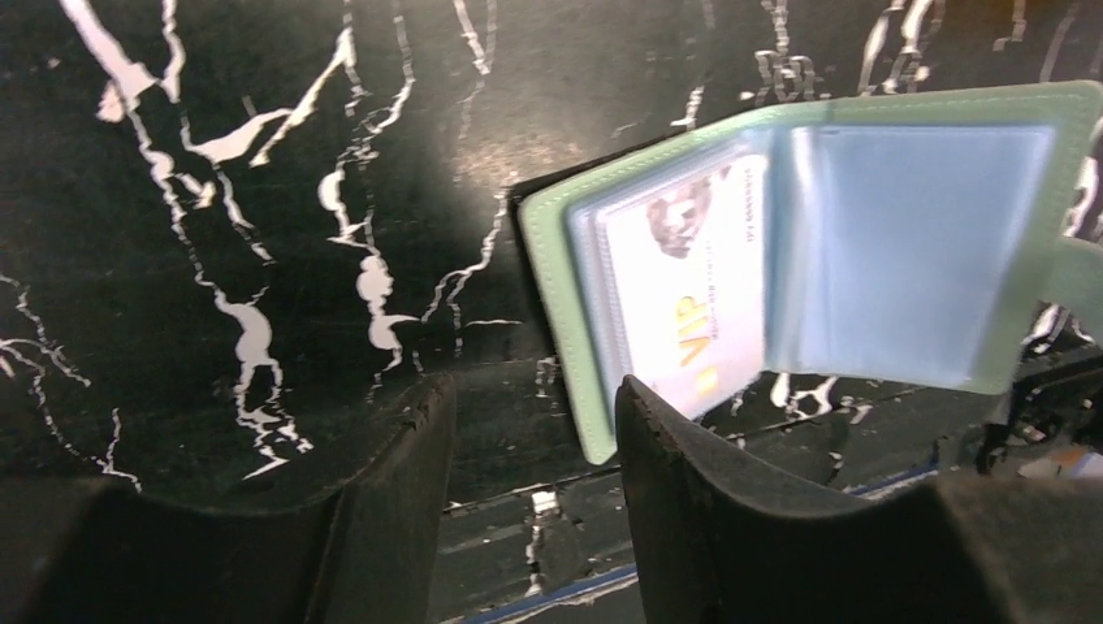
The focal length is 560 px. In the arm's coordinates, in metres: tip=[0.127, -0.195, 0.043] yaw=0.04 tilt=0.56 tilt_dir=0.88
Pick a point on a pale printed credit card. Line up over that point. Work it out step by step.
Pale printed credit card: pixel (683, 237)
Spot straight below the gripper: (497, 335)
Gap right in the image: about 0.057 m
Gap up in the image: about 0.028 m
Image right, in the arm's axes = (cos(yaw), sin(yaw)) = (cos(0.04), sin(0.04)) = (0.999, 0.040)
Image up, in the arm's axes = (-sin(yaw), cos(yaw)) = (-0.040, 0.999)
Move = gap right * image right + gap up * image up = 0.057 * (0.999, 0.040) + 0.028 * (-0.040, 0.999) = (0.056, 0.030) m
Target = tip + move = (0.127, -0.195) + (0.056, 0.030) = (0.183, -0.165) m
Distance to move = sqrt(0.056^2 + 0.030^2) = 0.064 m
Lined up before moving (within 0.02 m)? 0.064 >= 0.02, so no
